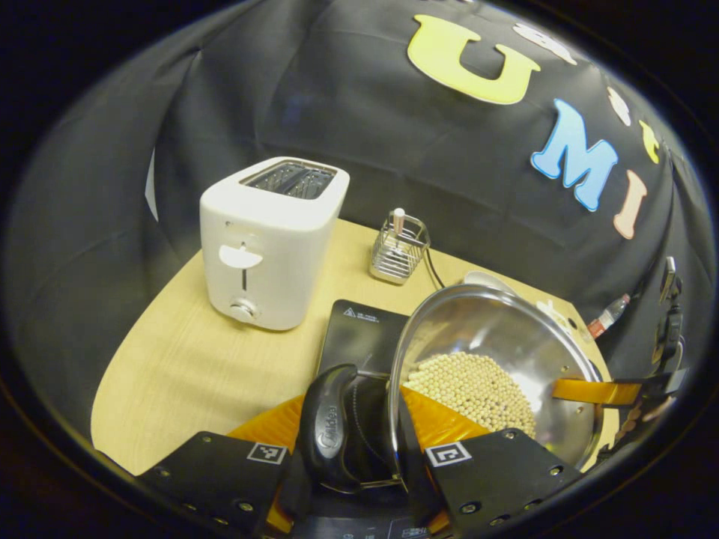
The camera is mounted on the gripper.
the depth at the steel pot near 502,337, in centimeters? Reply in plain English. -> Seen from the camera, the steel pot near 502,337 lies at a depth of 23.8 cm.
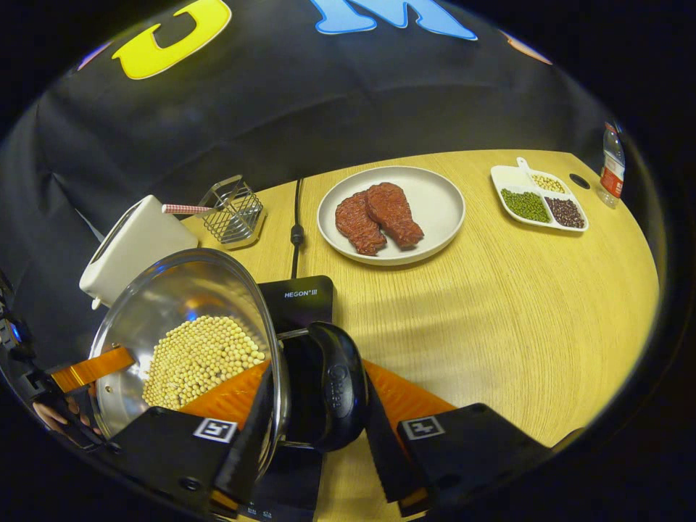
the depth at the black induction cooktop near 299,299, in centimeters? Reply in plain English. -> Seen from the camera, the black induction cooktop near 299,299 lies at a depth of 20.4 cm.
